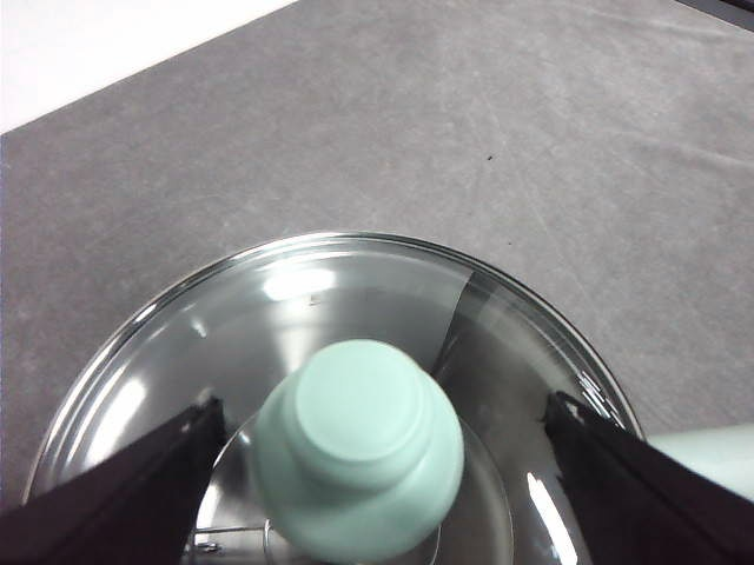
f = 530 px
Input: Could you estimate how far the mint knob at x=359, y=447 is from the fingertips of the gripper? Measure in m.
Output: 0.020m
